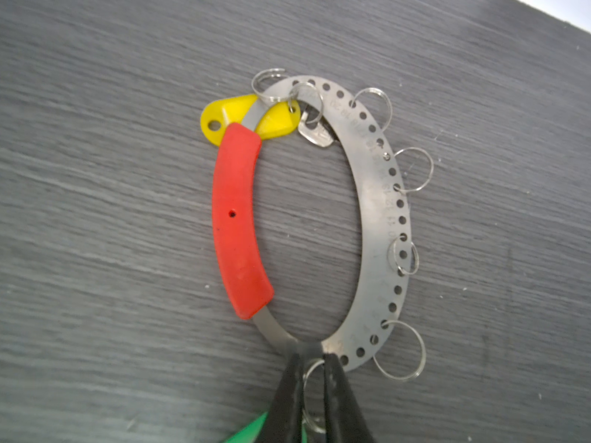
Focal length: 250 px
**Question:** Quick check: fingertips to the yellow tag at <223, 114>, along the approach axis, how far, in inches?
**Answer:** Measured along the approach axis, the fingertips are short of the yellow tag at <223, 114> by 2.7 inches.

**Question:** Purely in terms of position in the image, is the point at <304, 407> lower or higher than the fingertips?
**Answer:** The point at <304, 407> is lower in the image.

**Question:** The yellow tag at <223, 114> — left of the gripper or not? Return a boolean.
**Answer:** true

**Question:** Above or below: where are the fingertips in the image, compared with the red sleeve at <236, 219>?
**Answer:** In the image, the fingertips are below the red sleeve at <236, 219>.

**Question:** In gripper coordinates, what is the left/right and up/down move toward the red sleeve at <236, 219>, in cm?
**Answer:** The sideways and vertical offset from the gripper's axis to the red sleeve at <236, 219> is 3.2 centimeters to the left and 4.2 centimeters up.

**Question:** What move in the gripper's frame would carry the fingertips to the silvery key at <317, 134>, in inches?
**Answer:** Measured from the fingertips in the gripper frame, the silvery key at <317, 134> lies 0.1 inches to the right, 2.7 inches up and 3.0 inches forward.

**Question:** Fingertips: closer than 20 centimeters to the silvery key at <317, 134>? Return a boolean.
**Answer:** true

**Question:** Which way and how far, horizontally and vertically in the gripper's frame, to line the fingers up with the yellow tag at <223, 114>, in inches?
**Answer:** To center the yellow tag at <223, 114> on the tool axis, the gripper moves 1.7 inches to the left and 3.1 inches up.

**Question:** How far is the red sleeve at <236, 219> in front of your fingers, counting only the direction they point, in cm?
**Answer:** Moving straight along its axis, the tool tip reaches the level of the red sleeve at <236, 219> after 3.4 centimeters.

